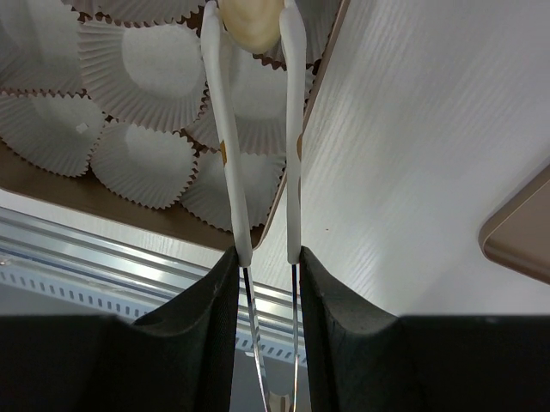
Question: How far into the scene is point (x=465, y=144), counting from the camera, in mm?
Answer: I'd say 214mm.

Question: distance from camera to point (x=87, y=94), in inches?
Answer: The depth is 7.6in.

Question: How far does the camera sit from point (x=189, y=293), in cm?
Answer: 9.3cm from the camera.

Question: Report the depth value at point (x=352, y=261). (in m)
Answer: 0.295m from the camera.

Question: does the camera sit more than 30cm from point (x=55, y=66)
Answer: no

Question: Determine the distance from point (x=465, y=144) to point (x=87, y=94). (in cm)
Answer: 23.4cm

